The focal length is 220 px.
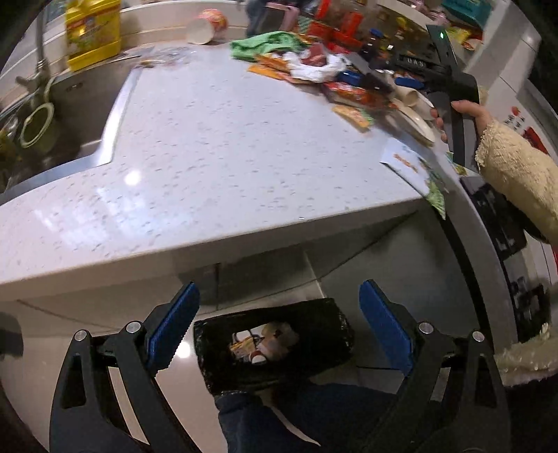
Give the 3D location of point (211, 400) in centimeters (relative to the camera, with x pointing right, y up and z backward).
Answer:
(-26.9, -68.1, -60.7)

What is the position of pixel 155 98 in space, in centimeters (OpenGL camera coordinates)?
(-15.5, 16.1, -19.8)

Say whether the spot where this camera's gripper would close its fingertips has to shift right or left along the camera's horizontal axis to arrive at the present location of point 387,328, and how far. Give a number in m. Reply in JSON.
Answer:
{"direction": "right", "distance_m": 0.047}

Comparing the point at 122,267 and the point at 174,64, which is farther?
the point at 174,64

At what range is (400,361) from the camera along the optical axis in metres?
0.06

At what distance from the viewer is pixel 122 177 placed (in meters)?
0.14

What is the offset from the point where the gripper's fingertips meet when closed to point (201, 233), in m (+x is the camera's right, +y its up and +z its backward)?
(-0.053, 0.031, -0.009)

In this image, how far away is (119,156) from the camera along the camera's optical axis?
0.482 feet

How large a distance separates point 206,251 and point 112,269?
0.07 metres

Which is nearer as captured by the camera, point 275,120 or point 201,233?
point 201,233

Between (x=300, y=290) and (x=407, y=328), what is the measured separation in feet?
2.97

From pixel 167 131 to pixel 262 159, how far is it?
0.10 m

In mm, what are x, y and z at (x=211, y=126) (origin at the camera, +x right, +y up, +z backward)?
(-71, 103, -194)

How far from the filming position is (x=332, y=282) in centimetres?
85.8

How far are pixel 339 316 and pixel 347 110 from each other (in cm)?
51.5

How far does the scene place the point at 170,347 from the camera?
0.07m

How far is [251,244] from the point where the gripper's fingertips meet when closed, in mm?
46

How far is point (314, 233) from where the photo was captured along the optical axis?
19.3 cm

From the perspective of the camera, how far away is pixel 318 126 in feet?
0.82

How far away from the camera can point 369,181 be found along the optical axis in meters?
0.22

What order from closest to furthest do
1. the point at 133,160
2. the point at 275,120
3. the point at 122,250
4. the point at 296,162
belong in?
the point at 122,250
the point at 133,160
the point at 296,162
the point at 275,120

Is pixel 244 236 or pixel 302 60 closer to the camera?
pixel 244 236

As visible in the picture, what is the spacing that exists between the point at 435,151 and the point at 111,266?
589 millimetres

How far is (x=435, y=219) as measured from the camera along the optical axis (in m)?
0.39

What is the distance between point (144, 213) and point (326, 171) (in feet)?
0.55

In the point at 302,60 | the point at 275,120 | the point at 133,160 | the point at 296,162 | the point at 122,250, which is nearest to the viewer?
the point at 122,250

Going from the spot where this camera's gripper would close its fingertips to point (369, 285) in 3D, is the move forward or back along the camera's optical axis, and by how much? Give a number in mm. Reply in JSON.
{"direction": "back", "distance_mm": 27}
